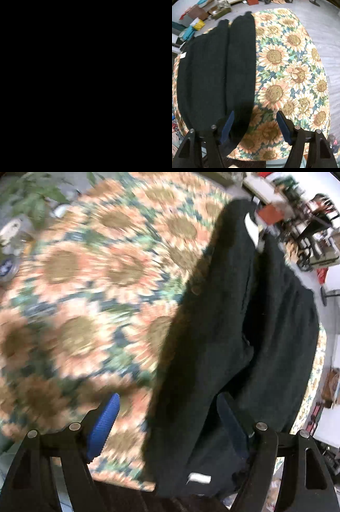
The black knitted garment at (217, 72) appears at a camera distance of 16.6 cm.
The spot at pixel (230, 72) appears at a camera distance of 16.3 cm.
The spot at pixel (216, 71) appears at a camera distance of 16.6 cm.
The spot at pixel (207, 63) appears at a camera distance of 17.2 cm.
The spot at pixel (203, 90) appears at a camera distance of 16.1 cm.
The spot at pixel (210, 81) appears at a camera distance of 16.4 cm.
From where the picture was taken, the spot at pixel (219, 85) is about 16.1 cm away.
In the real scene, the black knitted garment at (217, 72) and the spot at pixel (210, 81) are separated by 2.7 cm, point to point.
